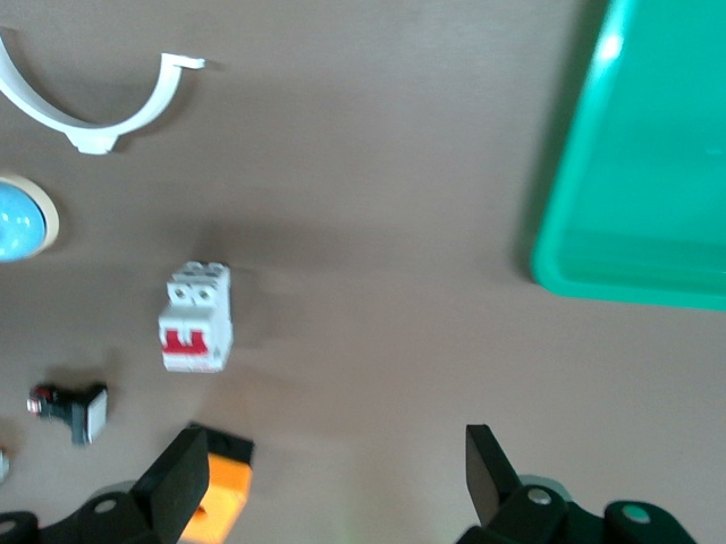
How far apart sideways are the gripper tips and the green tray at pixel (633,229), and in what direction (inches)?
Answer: 9.5 inches to the right
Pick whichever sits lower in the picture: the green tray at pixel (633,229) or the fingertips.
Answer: the fingertips
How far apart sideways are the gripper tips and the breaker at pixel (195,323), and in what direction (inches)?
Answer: 4.3 inches to the left
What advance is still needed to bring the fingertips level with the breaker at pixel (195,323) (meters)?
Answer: 0.155 meters
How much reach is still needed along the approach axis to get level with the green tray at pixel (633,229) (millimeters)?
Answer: 214 millimeters
